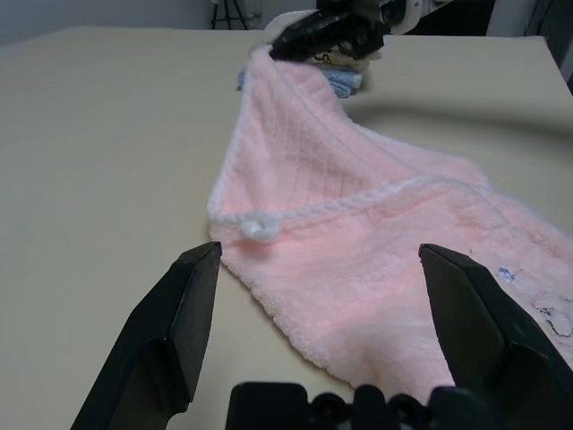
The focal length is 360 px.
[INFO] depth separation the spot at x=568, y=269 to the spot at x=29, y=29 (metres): 0.777
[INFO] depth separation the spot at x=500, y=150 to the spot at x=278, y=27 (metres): 0.169
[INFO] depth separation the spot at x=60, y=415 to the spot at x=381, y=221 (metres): 0.084
